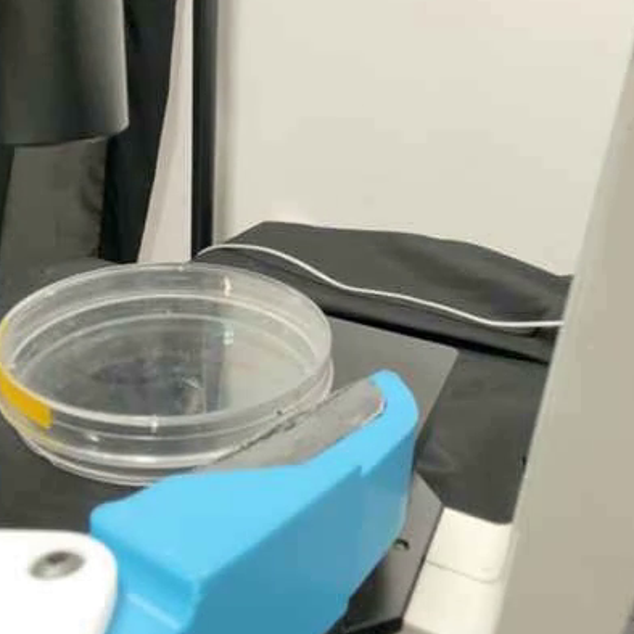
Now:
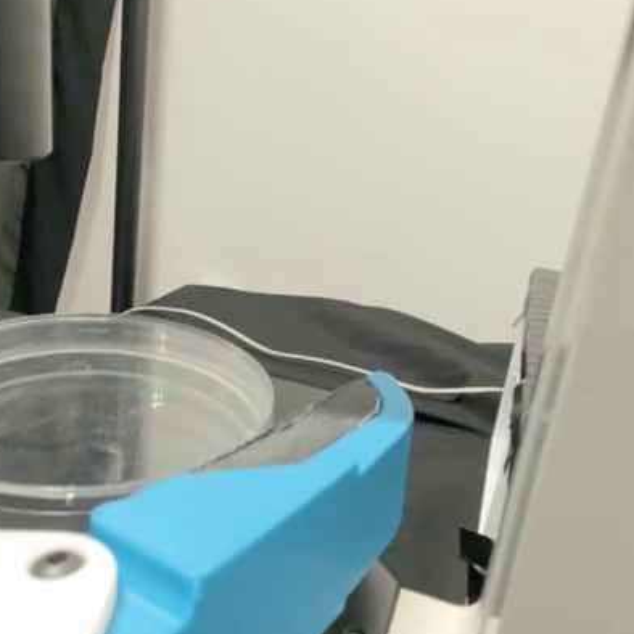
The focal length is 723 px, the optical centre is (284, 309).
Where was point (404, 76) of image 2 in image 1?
[460, 138]
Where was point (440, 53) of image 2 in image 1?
[494, 115]
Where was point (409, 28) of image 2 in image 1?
[463, 93]
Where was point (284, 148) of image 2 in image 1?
[346, 210]
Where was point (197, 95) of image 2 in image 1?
[264, 164]
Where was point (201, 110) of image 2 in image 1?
[268, 177]
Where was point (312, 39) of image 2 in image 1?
[371, 108]
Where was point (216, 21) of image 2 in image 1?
[281, 96]
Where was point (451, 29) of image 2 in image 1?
[504, 93]
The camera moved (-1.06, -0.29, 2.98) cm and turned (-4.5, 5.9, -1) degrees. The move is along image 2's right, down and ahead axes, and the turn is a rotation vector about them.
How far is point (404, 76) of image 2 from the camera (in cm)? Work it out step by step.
In image 1: (460, 138)
Lens distortion: small
Without the rotation = (460, 138) rotated by (4.5, -5.9, 1) degrees = (389, 83)
Disparity in x = 389 - 404 = -15 px
Pixels from centre = 389 - 284 = 105 px
Depth = (focal length × move right - pixels from centre × move ahead) / disparity = (723 × (-1.06) - 105 × 2.98) / (-15) = (-766.38 - 312.9) / (-15) = -1079.28 / (-15) = 72.0 cm
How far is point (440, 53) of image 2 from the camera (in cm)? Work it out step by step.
In image 1: (494, 115)
Lens distortion: small
Without the rotation = (494, 115) rotated by (4.5, -5.9, 1) degrees = (423, 61)
Disparity in x = 423 - 440 = -17 px
Pixels from centre = 423 - 284 = 139 px
Depth = (focal length × move right - pixels from centre × move ahead) / disparity = (723 × (-1.06) - 139 × 2.98) / (-17) = (-766.38 - 414.22) / (-17) = -1180.6 / (-17) = 69.4 cm
